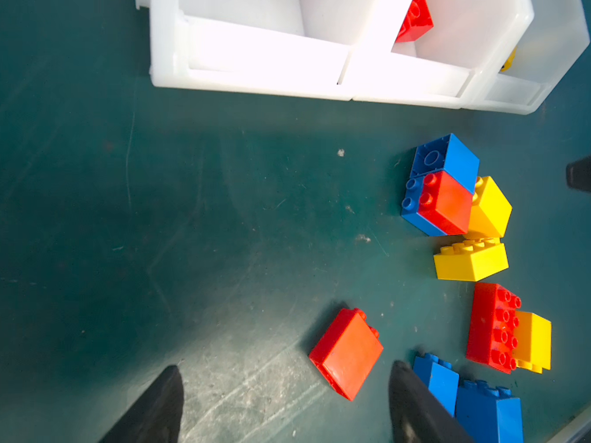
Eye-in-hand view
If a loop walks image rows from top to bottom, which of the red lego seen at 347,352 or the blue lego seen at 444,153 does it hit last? the red lego
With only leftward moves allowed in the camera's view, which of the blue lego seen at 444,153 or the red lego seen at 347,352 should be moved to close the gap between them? the blue lego
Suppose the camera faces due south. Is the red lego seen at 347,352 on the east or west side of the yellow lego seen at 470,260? east
